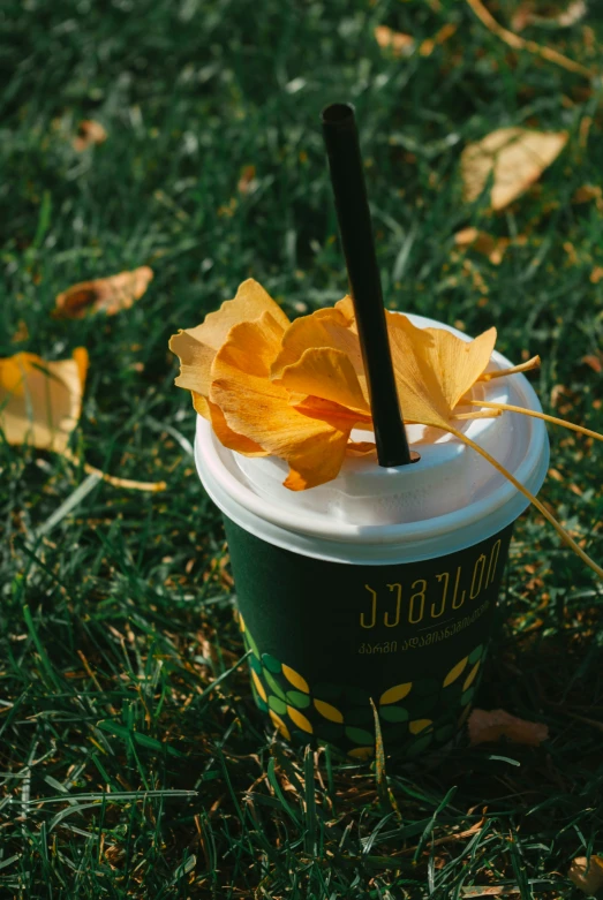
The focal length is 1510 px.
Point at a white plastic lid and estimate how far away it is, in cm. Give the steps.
Position in the image: (392, 494)
Endpoints: (223, 512), (548, 456)
Size in the image = √((548 − 223)² + (512 − 456)²) = 330 px
True size ≈ 8.5 cm
Distance from the camera = focal length × true size / size in the image = 1510 × 8.5 / 330 = 38.9 cm
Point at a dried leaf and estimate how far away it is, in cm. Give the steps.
Position in the image: (272, 407)
Endpoints: (226, 340), (325, 481)
Size in the image = √((325 − 226)² + (481 − 340)²) = 172 px
True size ≈ 4.4 cm
Distance from the camera = focal length × true size / size in the image = 1510 × 4.4 / 172 = 38.6 cm
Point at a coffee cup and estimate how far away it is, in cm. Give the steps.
Position in the image: (378, 574)
Endpoints: (281, 733), (506, 360)
Size in the image = √((506 − 281)² + (733 − 360)²) = 436 px
True size ≈ 11.6 cm
Distance from the camera = focal length × true size / size in the image = 1510 × 11.6 / 436 = 40.2 cm
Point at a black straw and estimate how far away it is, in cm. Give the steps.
Position in the image: (366, 280)
Endpoints: (334, 104), (393, 463)
Size in the image = √((393 − 334)² + (463 − 104)²) = 364 px
True size ≈ 8.8 cm
Distance from the camera = focal length × true size / size in the image = 1510 × 8.8 / 364 = 36.5 cm
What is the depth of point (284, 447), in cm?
37.9
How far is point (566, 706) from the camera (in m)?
0.468
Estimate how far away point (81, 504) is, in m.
0.542
